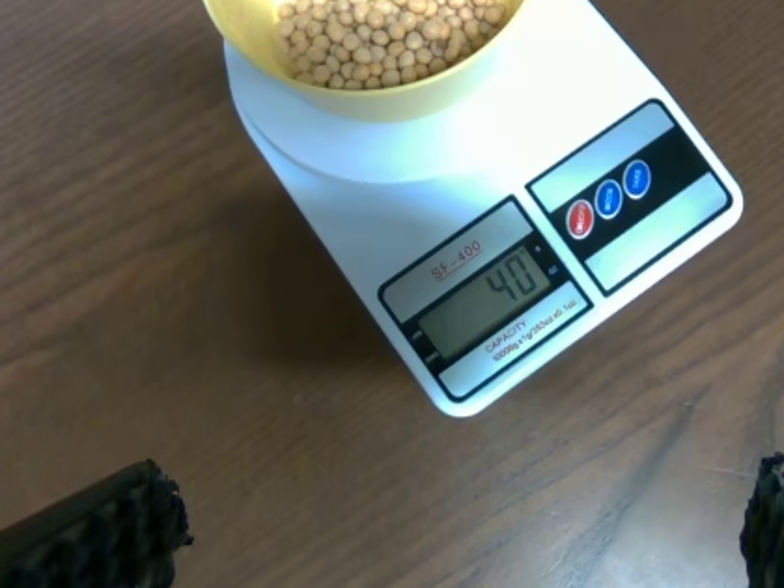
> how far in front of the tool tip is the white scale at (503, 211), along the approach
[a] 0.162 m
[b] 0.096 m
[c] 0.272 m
a
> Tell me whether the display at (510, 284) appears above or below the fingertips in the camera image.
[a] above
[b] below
a
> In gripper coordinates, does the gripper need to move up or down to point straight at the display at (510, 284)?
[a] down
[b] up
a
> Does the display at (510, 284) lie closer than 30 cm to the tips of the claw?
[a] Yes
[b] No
a
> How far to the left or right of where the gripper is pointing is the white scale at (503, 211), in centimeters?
right 1.4 cm
